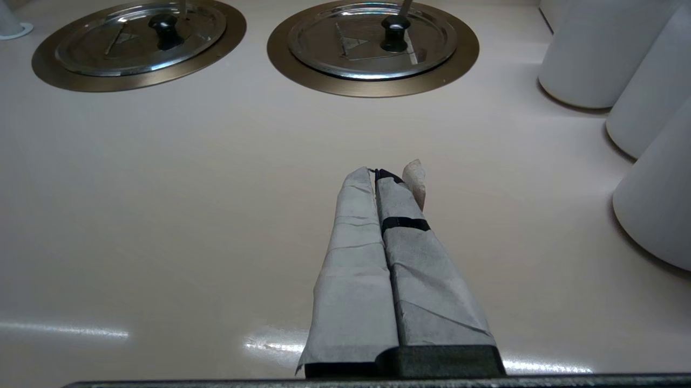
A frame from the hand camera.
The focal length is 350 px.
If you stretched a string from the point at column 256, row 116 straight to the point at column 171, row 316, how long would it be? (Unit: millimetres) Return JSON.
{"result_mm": 225}
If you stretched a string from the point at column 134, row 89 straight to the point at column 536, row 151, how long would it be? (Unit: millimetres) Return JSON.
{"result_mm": 465}
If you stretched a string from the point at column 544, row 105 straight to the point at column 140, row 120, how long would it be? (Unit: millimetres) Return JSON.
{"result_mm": 453}
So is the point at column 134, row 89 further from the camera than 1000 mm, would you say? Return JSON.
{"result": false}
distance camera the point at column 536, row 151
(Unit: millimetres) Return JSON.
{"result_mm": 342}
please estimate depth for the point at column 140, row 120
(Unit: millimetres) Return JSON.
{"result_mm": 383}
